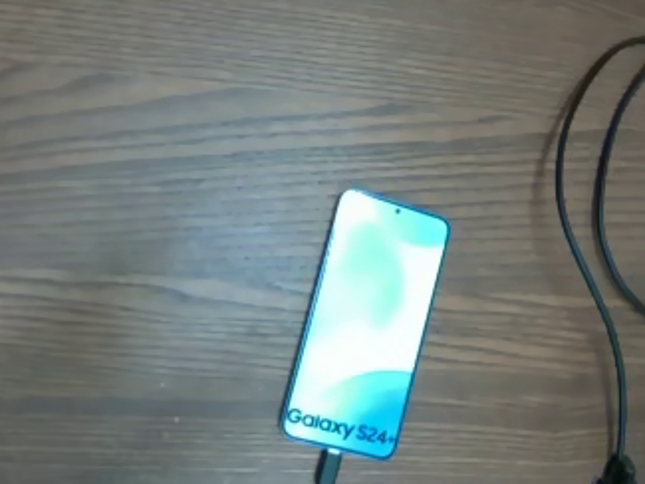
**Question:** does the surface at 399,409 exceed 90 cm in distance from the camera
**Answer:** no

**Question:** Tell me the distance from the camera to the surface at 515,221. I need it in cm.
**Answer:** 44.3

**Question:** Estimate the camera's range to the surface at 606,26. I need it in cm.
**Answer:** 47.3

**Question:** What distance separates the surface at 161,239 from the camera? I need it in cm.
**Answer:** 38.2

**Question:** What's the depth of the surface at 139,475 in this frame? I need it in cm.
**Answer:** 36.7

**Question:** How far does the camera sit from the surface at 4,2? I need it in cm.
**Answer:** 37.2

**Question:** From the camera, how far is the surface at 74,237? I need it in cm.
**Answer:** 37.0

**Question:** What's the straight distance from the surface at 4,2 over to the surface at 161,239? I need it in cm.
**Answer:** 16.3

